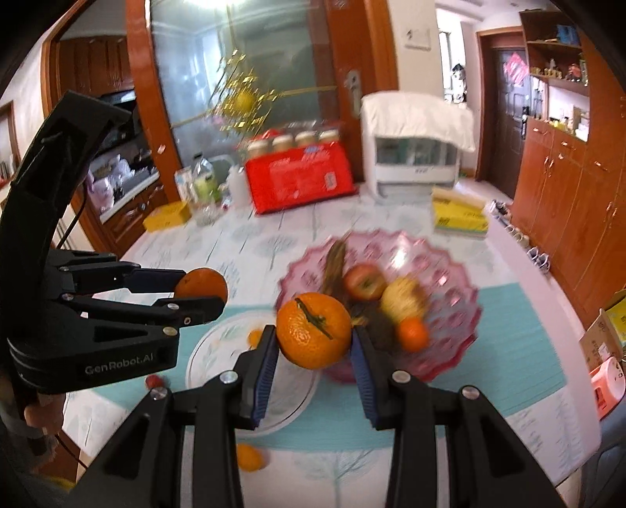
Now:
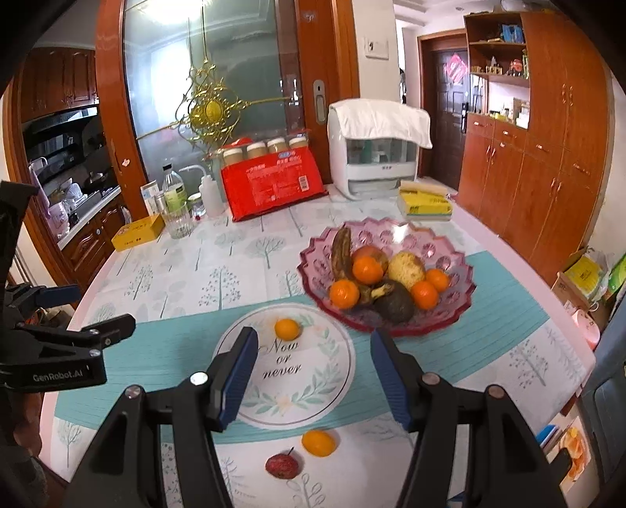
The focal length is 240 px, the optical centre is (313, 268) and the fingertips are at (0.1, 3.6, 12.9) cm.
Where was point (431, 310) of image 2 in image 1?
[416, 354]
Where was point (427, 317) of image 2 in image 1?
[408, 362]
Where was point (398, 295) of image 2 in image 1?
[376, 331]
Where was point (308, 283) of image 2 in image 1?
[286, 298]
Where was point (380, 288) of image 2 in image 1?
[358, 319]
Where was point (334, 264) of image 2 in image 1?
[323, 281]
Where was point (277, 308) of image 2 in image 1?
[263, 315]
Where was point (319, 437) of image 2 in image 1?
[248, 452]
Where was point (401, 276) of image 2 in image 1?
[392, 308]
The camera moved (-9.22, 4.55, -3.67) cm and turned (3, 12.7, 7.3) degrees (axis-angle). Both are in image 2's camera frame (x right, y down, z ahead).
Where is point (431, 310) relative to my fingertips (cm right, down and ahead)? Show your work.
Same point in image 1: (416, 354)
Lens distortion: significant, but it mostly cancels in the depth
Corrected for the turn = (416, 354) rotated by (-3, -12.7, -7.3) degrees = (369, 352)
Shift in x = 369 - 431 = -62 px
Pixels from centre = 369 - 313 = 56 px
Depth = (focal length · move right - pixels from centre · move ahead) / shift = (240 · (-9.22) - 56 · (-3.67)) / (-62) = (-2212.8 - (-205.52)) / (-62) = -2007.28 / (-62) = 32.4 cm
Right of the camera ≈ 17.6 cm
Down from the camera ≈ 6.1 cm
From the fingertips = (right, down, depth) - fingertips = (17.6, 6.1, 32.4) - (0.1, 3.6, 12.9) = (17.5, 2.5, 19.5) cm
Between the fingers? no
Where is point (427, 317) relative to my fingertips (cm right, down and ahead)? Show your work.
Same point in image 1: (408, 362)
Lens distortion: significant, but it mostly cancels in the depth
Corrected for the turn = (408, 362) rotated by (-3, -12.7, -7.3) degrees = (363, 361)
Shift in x = 363 - 427 = -64 px
Pixels from centre = 363 - 313 = 50 px
Depth = (focal length · move right - pixels from centre · move ahead) / shift = (240 · (-9.22) - 50 · (-3.67)) / (-64) = (-2212.8 - (-183.5)) / (-64) = -2029.3 / (-64) = 31.7 cm
Right of the camera ≈ 16.6 cm
Down from the camera ≈ 7.0 cm
From the fingertips = (right, down, depth) - fingertips = (16.6, 7.0, 31.7) - (0.1, 3.6, 12.9) = (16.5, 3.4, 18.8) cm
Between the fingers? no
